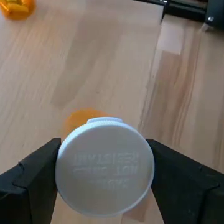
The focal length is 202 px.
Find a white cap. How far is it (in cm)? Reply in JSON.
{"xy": [105, 164], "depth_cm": 8.8}
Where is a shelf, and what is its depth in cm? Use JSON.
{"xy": [12, 106], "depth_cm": 17.6}
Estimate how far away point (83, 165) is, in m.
0.09
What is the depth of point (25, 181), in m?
0.06
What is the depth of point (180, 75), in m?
0.35
